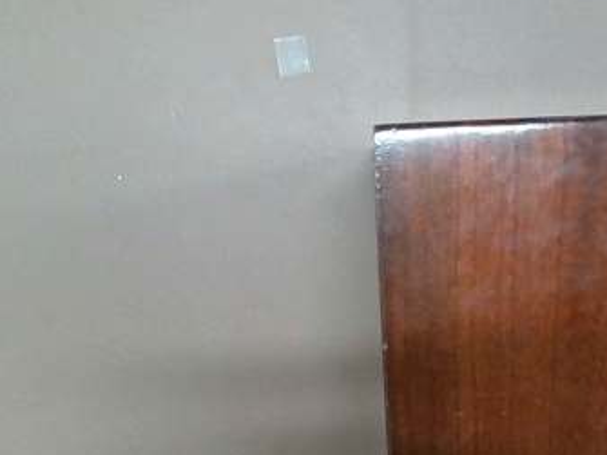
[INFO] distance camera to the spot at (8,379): 23 inches
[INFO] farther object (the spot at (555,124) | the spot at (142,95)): the spot at (142,95)
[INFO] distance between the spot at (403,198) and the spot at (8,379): 16 inches
